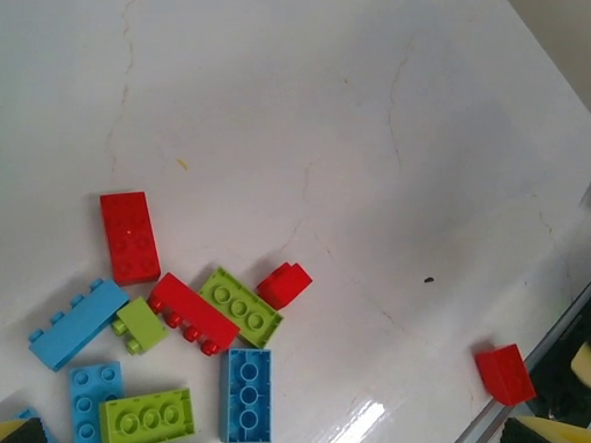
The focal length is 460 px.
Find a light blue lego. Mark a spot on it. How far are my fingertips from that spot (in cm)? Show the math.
Where the fingertips would meet: at (269, 441), depth ≈ 9.4 cm
Light blue lego: at (246, 368), depth ≈ 32.5 cm
Forward = object depth − fingertip depth = 32.5 − 9.4 = 23.1 cm
Right of the fingertips ≈ -1.2 cm
Down from the fingertips ≈ 3.4 cm
Straight-line distance = √(forward² + right² + down²) = √(23.1² + (-1.2)² + 3.4²) = 23.4 cm
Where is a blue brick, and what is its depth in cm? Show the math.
Position in the image: (74, 327)
Opposite edges: (38, 358), (117, 286)
Size in the image = √((117 − 38)² + (358 − 286)²) = 107 px
True size ≈ 6.3 cm
Distance from the camera = focal length × true size / size in the image = 460 × 6.3 / 107 = 27.1 cm
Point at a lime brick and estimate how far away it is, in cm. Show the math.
Position in the image: (257, 319)
Opposite edges: (207, 280), (272, 335)
Size in the image = √((272 − 207)² + (335 − 280)²) = 85 px
True size ≈ 6.4 cm
Distance from the camera = focal length × true size / size in the image = 460 × 6.4 / 85 = 34.6 cm
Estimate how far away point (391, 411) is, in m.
0.37
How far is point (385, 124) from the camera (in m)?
0.45
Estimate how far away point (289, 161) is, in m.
0.40
